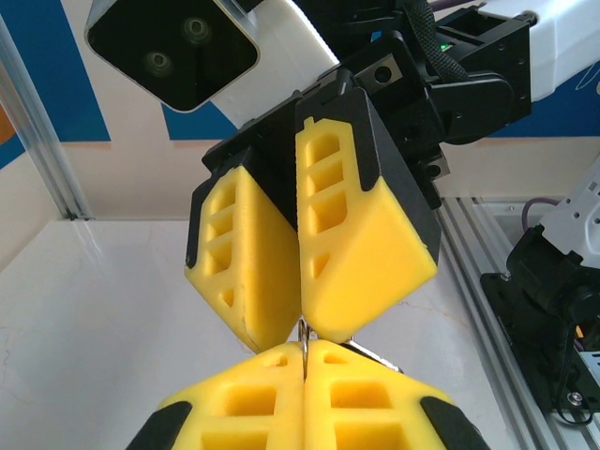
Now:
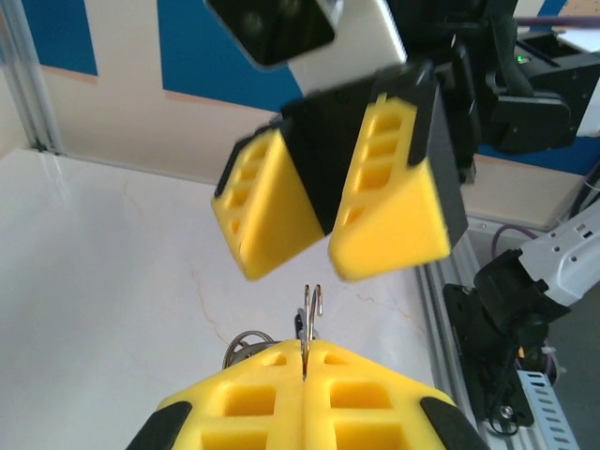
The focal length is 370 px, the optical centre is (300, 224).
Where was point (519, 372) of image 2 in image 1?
[582, 354]
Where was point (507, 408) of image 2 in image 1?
[575, 394]
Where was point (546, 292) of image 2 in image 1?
[582, 263]
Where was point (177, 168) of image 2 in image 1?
hidden
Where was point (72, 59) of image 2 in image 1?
[86, 131]
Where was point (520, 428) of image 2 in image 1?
[595, 415]
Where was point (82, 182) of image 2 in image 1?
[111, 241]
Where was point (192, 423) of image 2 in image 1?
on the gripper
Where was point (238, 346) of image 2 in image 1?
hidden
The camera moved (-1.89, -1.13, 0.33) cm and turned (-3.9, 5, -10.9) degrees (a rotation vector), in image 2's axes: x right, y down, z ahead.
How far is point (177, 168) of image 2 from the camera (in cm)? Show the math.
Match in image 1: hidden, so can't triangulate
Depth ≈ 73.2 cm
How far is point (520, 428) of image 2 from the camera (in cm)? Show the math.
Match in image 1: (595, 415)
Lens distortion: small
Without the rotation = (595, 415) rotated by (3.9, -5, 10.9) degrees = (502, 419)
Shift in x = 502 − 520 = -18 px
Pixels from centre = 502 − 300 = 202 px
Depth = (focal length × move right − pixels from centre × move ahead) ÷ shift = (370 × (-1.89) − 202 × 0.33) ÷ (-18) = (-699.3 − 66.66) ÷ (-18) = -765.96 ÷ (-18) = 42.6 cm
